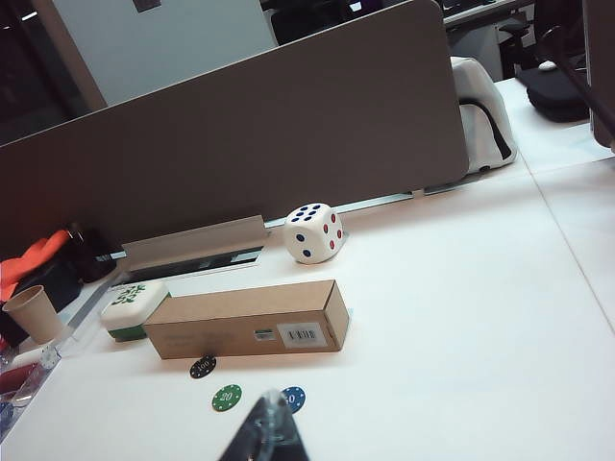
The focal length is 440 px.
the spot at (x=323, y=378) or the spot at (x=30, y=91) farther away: spot at (x=30, y=91)
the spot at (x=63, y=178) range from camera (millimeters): 982
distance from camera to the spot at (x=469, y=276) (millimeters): 598
